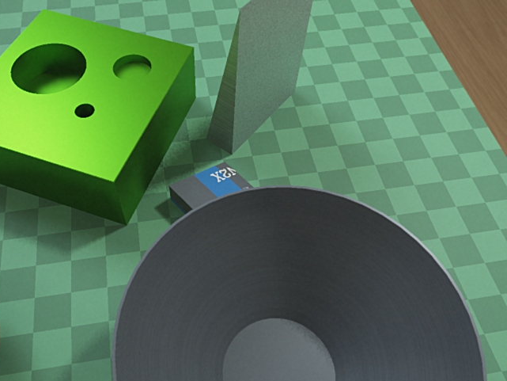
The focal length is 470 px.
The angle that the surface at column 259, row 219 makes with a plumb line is 30°.
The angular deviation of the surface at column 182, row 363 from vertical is 39°.
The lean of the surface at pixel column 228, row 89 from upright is 0°.
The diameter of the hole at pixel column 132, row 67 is 1.1 inches.
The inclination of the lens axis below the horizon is 55°.
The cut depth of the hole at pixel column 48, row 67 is 0.9 inches.
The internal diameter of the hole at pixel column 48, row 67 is 2.1 inches.
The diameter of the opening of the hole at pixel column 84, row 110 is 0.5 inches.
